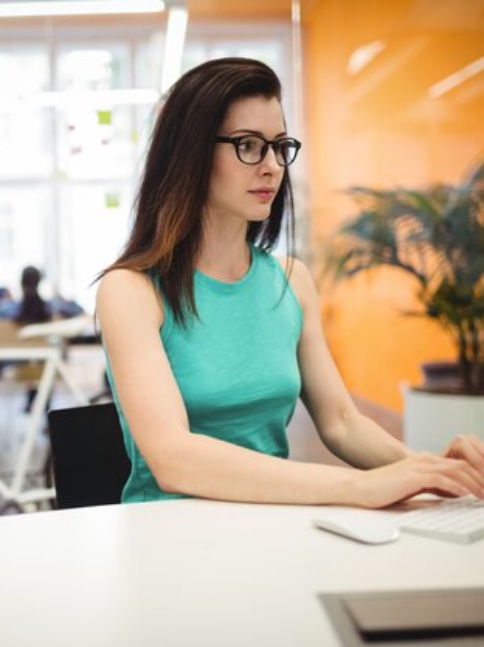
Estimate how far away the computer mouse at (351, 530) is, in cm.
84.0
